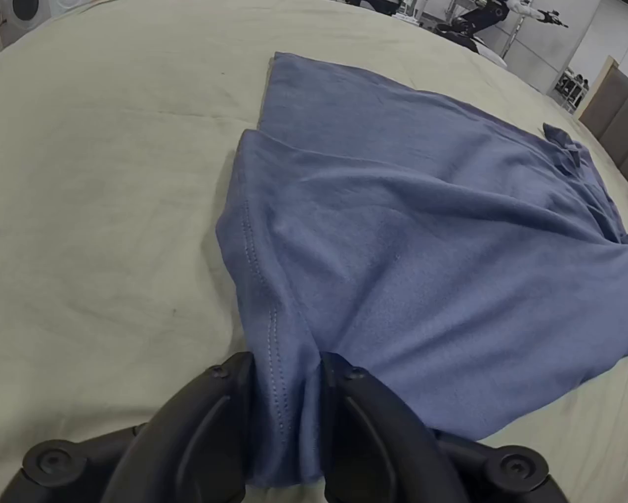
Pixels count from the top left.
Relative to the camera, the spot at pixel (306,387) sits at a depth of 4.4 inches.
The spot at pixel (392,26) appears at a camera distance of 20.8 inches.
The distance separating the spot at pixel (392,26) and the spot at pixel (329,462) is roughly 31.2 inches.
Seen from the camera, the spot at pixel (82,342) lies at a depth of 3.3 inches.
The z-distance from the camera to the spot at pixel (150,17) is 12.5 inches.
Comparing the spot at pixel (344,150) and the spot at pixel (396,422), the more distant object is the spot at pixel (344,150).
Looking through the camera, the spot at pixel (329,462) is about 3.5 inches away.
